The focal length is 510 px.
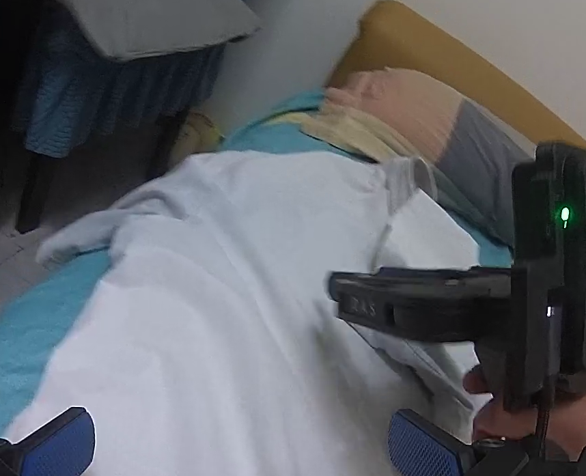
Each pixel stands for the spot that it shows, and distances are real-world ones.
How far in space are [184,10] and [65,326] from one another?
618mm

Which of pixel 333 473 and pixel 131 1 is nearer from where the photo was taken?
pixel 333 473

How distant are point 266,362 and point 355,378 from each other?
63 mm

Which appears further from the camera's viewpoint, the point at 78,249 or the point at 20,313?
the point at 78,249

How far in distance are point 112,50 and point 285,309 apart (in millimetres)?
435

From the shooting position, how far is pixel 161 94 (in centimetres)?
85.4

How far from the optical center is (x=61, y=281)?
11.74 inches

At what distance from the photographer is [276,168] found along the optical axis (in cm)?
46.9

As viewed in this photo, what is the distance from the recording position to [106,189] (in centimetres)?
99.5

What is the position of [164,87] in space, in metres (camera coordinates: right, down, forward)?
(-0.221, -0.268, 0.849)

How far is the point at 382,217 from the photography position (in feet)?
1.557

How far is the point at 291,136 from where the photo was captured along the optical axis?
59.6cm

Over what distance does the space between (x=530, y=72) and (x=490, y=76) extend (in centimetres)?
13.0

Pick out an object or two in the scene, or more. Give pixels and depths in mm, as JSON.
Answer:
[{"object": "grey cushion", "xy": [136, 2], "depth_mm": 634}, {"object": "white shirt", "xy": [238, 296], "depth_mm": 308}, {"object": "yellow headboard", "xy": [472, 61], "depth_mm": 914}]

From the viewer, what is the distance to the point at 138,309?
268mm

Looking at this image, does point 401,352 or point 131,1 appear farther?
point 131,1

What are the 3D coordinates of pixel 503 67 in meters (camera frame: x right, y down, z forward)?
(0.450, -0.367, 0.972)

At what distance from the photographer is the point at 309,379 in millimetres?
285
